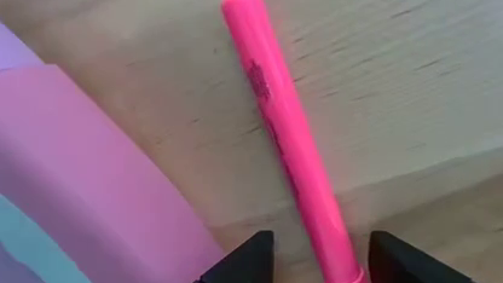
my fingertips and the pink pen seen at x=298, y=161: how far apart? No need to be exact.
3 centimetres
